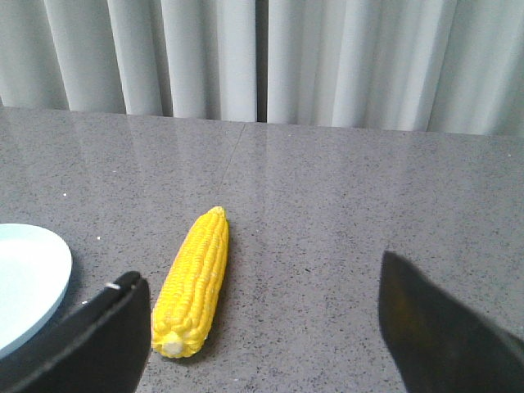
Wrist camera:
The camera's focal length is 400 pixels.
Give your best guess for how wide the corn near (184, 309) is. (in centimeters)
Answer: roughly 4.5 cm
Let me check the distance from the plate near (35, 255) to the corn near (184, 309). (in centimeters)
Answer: roughly 20.4 cm
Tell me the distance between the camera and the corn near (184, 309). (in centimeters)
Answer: roughly 30.6 cm
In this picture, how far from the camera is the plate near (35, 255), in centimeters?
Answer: roughly 41.4 cm
